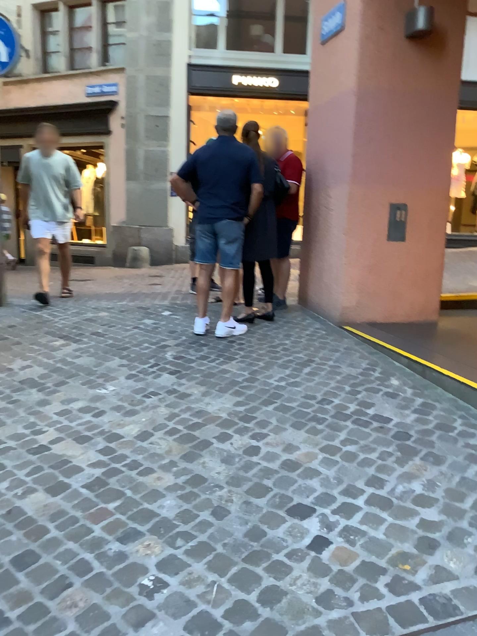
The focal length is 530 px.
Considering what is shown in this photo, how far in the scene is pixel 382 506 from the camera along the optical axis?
1.98 meters

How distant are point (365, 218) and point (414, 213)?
444 millimetres

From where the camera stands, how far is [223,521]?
1.94 m

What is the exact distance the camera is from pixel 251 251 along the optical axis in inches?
178

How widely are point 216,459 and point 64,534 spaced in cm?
71

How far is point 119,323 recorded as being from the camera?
461 centimetres

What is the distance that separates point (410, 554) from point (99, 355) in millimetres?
2640

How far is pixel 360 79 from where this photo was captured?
409 cm

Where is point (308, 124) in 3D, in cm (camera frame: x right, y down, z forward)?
(63, -165, 470)

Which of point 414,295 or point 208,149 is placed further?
point 414,295

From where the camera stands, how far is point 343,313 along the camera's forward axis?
442 centimetres

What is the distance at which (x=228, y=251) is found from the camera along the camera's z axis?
4.39 m

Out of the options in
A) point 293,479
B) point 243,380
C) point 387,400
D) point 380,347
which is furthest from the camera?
point 380,347

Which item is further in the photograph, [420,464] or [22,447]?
[22,447]

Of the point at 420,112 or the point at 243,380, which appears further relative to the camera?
the point at 420,112

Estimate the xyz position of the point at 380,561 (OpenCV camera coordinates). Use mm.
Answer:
(459, 807, 1710)

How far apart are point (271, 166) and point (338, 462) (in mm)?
2960

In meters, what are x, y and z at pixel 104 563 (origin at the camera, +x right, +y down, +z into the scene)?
(-0.44, 0.84, 1.76)

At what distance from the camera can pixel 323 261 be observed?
470cm

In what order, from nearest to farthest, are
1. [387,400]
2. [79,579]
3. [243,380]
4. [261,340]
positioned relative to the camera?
[79,579], [387,400], [243,380], [261,340]

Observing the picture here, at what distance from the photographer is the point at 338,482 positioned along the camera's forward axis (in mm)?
2152

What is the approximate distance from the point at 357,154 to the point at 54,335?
284 centimetres

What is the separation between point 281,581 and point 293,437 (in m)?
0.93
